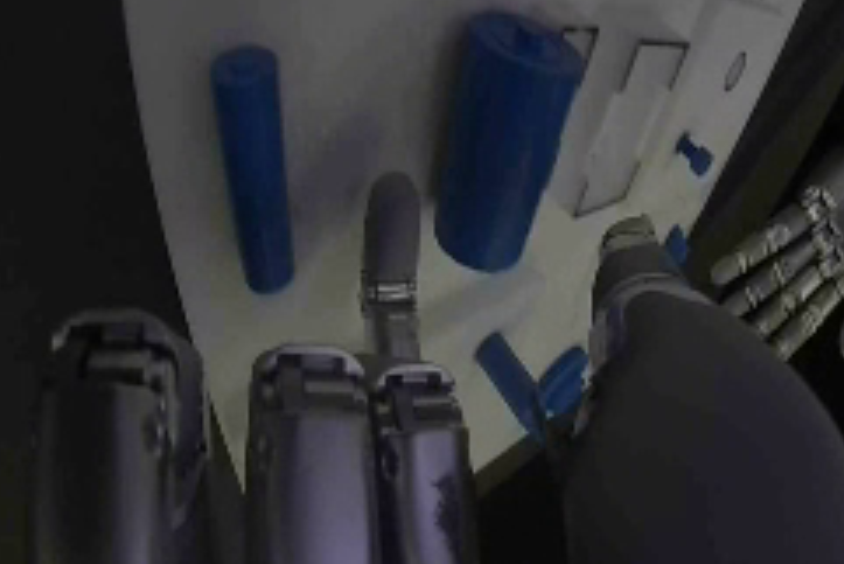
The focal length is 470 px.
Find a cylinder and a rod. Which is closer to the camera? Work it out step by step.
Cylinder: pixel (502, 138), depth ≈ 12.2 cm
Rod: pixel (250, 162), depth ≈ 9.7 cm
Compare the depths: 9.7 < 12.2
Closer: rod
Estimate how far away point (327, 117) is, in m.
0.12
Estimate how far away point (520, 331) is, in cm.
24.9
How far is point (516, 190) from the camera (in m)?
0.13
